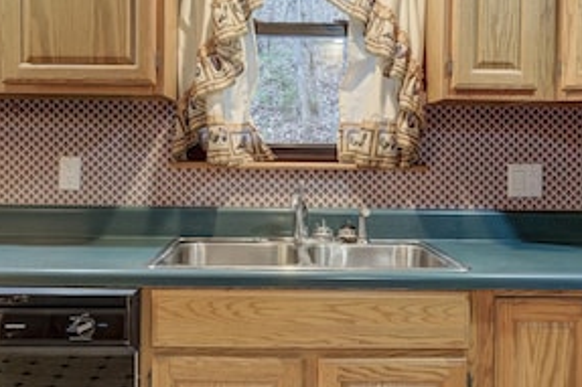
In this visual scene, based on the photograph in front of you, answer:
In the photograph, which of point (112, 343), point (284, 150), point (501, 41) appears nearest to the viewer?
point (112, 343)

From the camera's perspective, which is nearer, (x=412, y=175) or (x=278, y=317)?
(x=278, y=317)

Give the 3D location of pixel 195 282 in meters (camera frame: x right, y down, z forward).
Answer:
(-0.23, 0.21, 1.68)

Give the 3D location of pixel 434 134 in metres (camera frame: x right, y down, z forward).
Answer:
(0.47, -0.19, 2.32)

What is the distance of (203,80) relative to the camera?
2.24 meters

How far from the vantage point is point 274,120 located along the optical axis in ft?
7.89

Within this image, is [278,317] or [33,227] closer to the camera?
[278,317]

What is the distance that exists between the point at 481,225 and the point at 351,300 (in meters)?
0.79

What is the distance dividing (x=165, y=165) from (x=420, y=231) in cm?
86

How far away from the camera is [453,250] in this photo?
212cm

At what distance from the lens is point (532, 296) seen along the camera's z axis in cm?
172

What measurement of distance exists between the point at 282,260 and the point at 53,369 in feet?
2.63

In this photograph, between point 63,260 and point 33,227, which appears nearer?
point 63,260

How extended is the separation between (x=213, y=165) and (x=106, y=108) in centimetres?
40

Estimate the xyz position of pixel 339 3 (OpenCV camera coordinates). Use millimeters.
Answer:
(156, -617, 2265)

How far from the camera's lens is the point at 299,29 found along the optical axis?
2.39 meters

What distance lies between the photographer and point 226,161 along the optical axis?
7.36ft

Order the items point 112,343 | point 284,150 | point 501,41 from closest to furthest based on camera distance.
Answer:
point 112,343, point 501,41, point 284,150

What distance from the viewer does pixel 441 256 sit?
201 cm

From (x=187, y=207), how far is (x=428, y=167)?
0.80m

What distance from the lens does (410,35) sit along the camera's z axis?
227cm

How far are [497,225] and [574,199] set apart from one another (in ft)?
0.90

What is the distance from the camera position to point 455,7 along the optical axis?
2.00 metres
